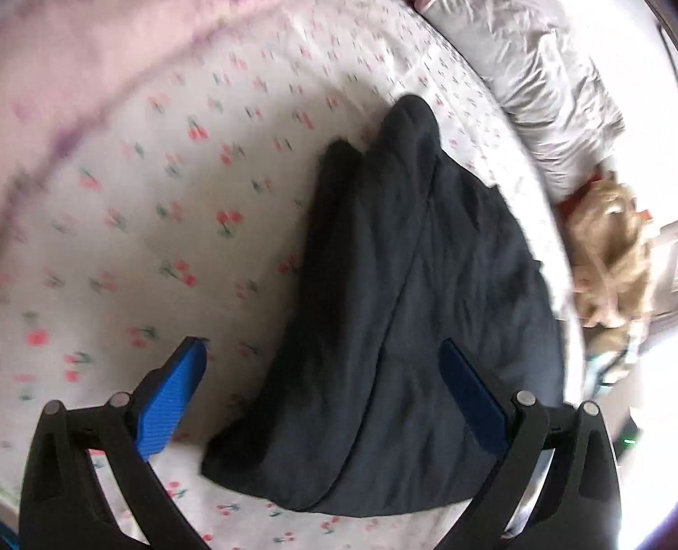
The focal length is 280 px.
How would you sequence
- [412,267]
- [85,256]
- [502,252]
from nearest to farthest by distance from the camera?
[85,256], [412,267], [502,252]

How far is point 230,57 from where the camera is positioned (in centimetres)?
15.1

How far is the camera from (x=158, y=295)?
107 millimetres

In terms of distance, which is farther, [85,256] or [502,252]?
[502,252]

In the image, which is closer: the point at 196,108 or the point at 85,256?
the point at 85,256

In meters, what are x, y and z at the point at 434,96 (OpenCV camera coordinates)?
(0.130, -0.234, 0.301)

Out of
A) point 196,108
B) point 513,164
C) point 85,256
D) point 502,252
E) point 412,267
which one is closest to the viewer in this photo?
point 85,256

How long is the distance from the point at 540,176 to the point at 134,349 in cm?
97.6

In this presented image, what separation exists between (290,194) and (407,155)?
9.3cm

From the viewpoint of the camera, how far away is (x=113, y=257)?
0.312ft

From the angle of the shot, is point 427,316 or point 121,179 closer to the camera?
point 121,179

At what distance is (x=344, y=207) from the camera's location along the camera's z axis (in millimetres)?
160

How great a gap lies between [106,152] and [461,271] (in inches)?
10.36

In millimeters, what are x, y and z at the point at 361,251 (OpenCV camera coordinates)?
(12, -13, 148)

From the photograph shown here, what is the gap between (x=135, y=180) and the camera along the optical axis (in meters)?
0.10

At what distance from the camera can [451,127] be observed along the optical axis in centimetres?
30.8

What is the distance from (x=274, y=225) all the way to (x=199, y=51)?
14.8 cm

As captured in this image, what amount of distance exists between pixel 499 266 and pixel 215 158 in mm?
287

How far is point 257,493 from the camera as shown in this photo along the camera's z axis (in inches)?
3.69

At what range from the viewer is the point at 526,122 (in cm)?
55.4

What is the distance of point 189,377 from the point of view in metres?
0.09

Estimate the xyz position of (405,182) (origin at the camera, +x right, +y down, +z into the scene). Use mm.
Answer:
(47, -65, 186)
